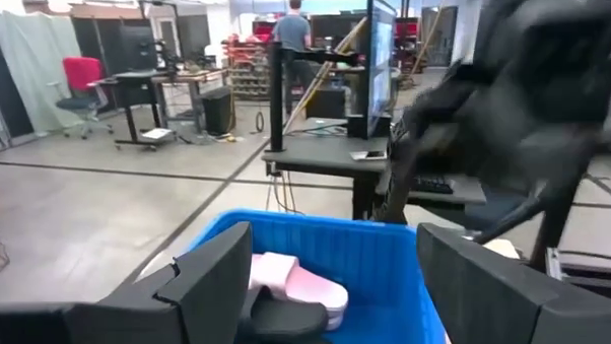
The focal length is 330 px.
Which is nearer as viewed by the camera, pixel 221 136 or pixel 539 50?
pixel 539 50

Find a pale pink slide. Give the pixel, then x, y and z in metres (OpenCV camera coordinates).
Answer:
[294, 282], at (-0.022, 0.230, 0.676)

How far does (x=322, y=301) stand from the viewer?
655 millimetres

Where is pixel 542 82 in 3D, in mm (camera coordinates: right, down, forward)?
(165, -62, 227)

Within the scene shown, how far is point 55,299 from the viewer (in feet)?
6.30

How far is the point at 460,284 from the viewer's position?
0.08m

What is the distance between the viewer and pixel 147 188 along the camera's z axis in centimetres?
329.9

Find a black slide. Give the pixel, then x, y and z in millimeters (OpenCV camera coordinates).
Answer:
[281,320], at (-42, 263, 575)

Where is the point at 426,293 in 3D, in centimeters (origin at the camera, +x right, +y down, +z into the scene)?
(20.0, 20.1, 53.4)

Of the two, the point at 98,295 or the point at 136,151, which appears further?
the point at 136,151

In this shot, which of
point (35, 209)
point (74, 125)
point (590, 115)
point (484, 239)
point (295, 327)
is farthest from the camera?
point (74, 125)

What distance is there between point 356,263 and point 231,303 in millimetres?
643

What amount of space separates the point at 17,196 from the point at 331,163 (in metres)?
3.56

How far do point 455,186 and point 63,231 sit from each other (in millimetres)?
2905

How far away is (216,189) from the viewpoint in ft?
10.67

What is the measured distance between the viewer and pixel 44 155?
4209 mm

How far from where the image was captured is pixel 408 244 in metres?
0.65

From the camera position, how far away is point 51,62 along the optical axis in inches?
181.37

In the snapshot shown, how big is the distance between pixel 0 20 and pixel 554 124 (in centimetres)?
612.0
